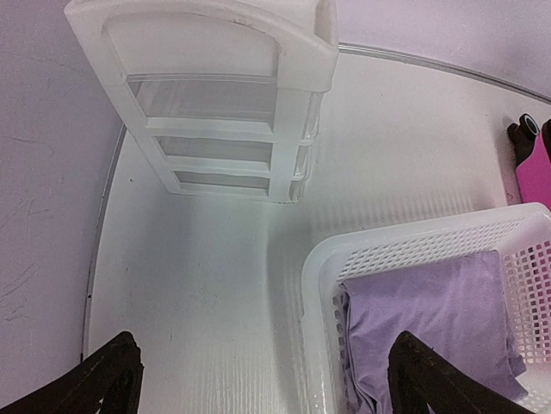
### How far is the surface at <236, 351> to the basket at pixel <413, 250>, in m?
They're about 0.218 meters apart.

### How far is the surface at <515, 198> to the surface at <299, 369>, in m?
They're about 0.438 meters apart.

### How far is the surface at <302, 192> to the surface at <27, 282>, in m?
They're about 0.331 meters apart.

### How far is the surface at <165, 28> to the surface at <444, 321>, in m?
They're about 0.384 meters apart.

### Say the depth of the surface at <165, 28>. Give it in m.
About 0.141 meters from the camera.

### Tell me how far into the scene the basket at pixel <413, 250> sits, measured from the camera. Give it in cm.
The depth is 27.2 centimeters.

